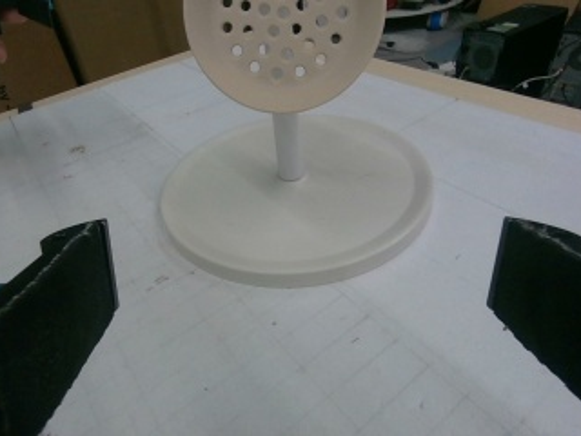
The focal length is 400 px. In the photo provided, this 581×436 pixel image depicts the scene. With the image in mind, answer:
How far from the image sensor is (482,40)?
1480mm

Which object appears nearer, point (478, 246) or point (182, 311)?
point (182, 311)

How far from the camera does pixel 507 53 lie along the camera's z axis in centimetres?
145.7

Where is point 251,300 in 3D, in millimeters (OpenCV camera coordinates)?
(-23, 49, 233)

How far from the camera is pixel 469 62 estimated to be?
156.6 cm

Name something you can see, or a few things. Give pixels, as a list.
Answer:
- beige slotted spoon (280, 42)

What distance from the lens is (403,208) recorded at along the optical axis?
0.884ft

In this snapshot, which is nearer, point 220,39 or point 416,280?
point 220,39

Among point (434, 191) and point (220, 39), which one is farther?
point (434, 191)

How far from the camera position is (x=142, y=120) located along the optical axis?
1.452ft

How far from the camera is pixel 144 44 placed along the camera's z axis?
1792 mm

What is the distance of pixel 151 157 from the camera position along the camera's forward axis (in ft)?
1.23

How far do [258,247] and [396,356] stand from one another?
101 mm

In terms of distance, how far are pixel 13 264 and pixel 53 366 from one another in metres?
0.26

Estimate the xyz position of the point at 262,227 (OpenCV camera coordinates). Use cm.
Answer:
(-1.9, 0.7, 26.5)

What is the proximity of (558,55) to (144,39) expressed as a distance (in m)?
1.67

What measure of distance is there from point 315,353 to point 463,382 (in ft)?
0.23

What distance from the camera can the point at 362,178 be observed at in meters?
0.30
